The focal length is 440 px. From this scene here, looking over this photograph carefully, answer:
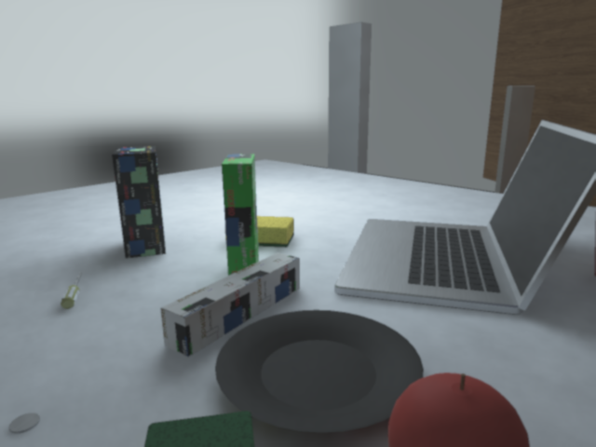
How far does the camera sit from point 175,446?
0.292 meters

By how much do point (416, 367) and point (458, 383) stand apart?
0.121 metres

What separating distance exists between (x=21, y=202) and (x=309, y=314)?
917 mm

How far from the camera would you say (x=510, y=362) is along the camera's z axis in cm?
42.7

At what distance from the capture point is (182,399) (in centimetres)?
38.0

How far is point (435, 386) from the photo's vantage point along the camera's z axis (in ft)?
0.905

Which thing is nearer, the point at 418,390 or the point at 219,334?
the point at 418,390

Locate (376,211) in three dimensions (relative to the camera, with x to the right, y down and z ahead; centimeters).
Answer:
(17.0, -2.5, 96.2)

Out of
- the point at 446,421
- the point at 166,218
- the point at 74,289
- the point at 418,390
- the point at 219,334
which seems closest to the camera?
the point at 446,421

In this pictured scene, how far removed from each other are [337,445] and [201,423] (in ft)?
0.333

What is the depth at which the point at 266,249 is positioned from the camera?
742mm

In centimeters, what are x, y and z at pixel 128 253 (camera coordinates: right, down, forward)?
(-26.8, 4.8, 70.5)

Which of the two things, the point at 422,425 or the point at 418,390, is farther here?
the point at 418,390

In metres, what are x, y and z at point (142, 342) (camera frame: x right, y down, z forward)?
(-0.165, 0.125, 0.469)

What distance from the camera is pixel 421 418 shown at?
0.260 meters

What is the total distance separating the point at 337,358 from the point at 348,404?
6.7cm

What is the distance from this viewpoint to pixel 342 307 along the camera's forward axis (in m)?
0.538

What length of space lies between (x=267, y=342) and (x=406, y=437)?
0.210 metres

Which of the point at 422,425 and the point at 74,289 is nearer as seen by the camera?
the point at 422,425

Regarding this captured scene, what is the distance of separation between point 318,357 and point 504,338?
20.1 cm

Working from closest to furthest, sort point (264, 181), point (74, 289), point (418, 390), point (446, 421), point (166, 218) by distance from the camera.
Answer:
point (446, 421), point (418, 390), point (74, 289), point (166, 218), point (264, 181)

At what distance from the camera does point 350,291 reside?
0.565 m

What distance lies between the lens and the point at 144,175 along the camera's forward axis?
680 millimetres
